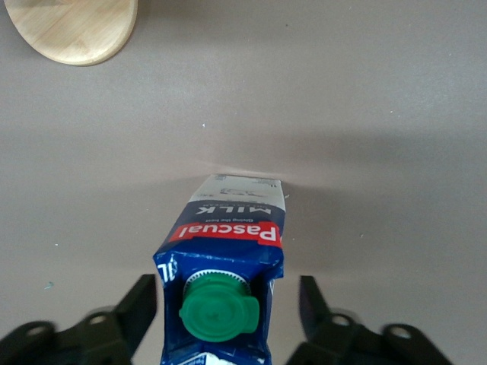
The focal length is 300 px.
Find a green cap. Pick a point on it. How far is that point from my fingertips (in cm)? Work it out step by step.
Where the fingertips would meet: at (227, 297), depth ≈ 16.4 cm
Green cap: at (217, 310), depth ≈ 13.0 cm
Forward = object depth - fingertip depth = 13.0 - 16.4 = -3.4 cm
Right of the fingertips ≈ -0.2 cm
Down from the fingertips ≈ -0.7 cm
Total distance = √(forward² + right² + down²) = √((-3.4)² + (-0.2)² + (-0.7)²) = 3.5 cm
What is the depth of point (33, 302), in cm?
36.6
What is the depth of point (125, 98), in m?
0.303
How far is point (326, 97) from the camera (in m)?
0.295
